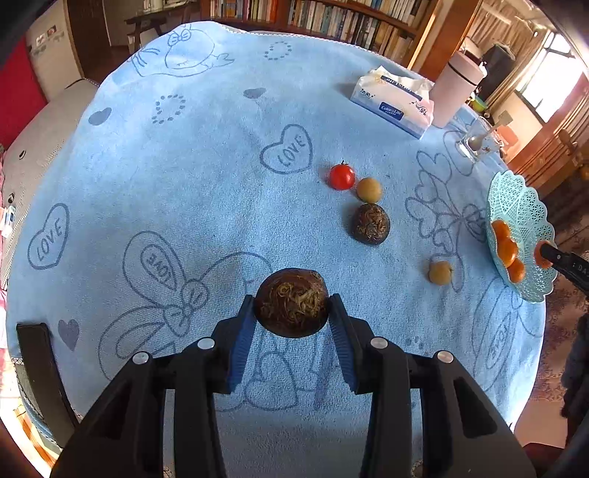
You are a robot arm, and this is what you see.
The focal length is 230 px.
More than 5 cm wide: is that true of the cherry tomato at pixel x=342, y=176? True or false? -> False
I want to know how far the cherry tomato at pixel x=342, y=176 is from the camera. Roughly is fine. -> Roughly 22 cm.
